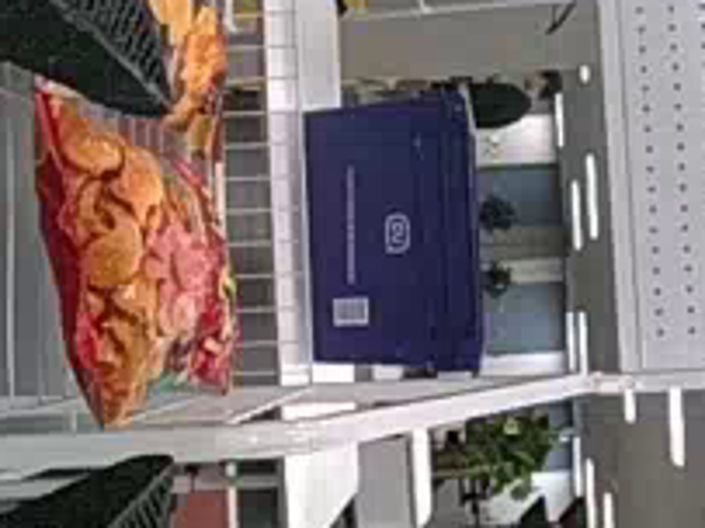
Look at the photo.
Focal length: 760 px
Operator: delta depth the surface at column 269, row 137 vs the surface at column 651, row 356? In cm, please.
Robot: The surface at column 269, row 137 is farther by 86 cm.
Operator: How far away does the surface at column 303, row 526 sit from the point where this was shot? In cm, please.
Robot: 147 cm, roughly.
Operator: How far is the surface at column 310, row 522 from me, looking through this camera? In cm, please.
Robot: Roughly 151 cm.
Operator: Camera distance of the surface at column 352, row 338? In cm, please.
Robot: The camera is 147 cm from the surface at column 352, row 338.
Operator: What's the z-distance of the surface at column 317, row 356 from the camera? In cm, please.
Robot: Maybe 150 cm.
Operator: Where along the depth axis is the surface at column 366, row 335, counting from the camera? In cm, please.
Robot: It's about 146 cm away.
